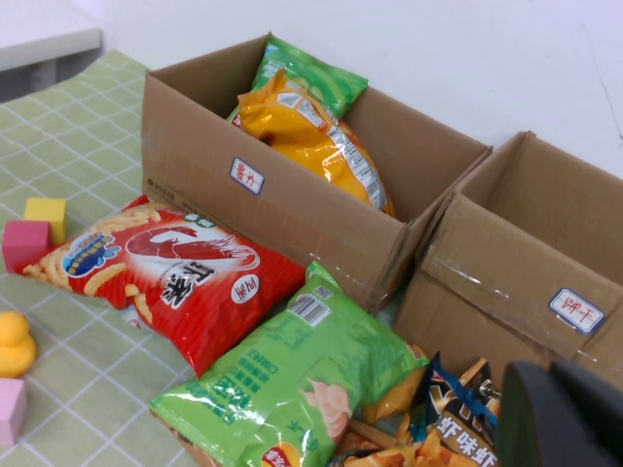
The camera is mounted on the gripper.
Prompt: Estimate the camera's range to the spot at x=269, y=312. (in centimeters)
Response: 53.5cm

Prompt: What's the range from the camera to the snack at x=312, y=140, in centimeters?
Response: 57.9cm

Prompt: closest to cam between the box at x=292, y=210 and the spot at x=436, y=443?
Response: the spot at x=436, y=443

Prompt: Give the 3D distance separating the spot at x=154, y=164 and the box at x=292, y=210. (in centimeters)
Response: 18.3cm

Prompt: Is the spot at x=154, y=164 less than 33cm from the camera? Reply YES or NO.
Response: NO

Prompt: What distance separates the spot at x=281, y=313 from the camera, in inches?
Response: 19.7in

